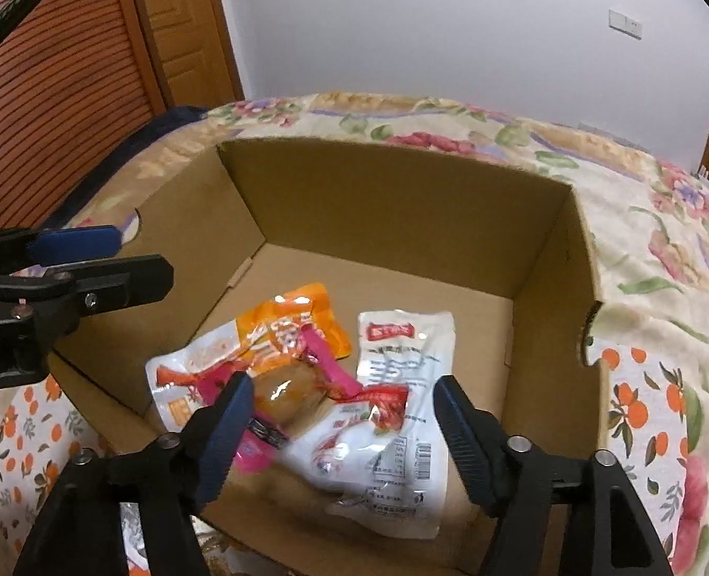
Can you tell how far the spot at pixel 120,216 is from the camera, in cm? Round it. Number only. 43
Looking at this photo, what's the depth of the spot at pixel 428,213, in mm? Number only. 244
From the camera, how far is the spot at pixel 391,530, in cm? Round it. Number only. 15
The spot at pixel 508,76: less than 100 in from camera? Yes.
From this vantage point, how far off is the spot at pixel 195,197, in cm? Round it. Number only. 26
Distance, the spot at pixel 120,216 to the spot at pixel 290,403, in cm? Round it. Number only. 47
